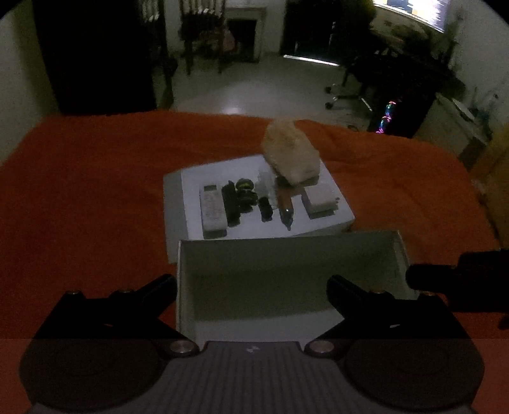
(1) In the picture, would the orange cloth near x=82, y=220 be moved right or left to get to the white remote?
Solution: right
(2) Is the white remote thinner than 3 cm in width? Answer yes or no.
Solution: no
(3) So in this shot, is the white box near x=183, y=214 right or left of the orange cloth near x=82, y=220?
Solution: right
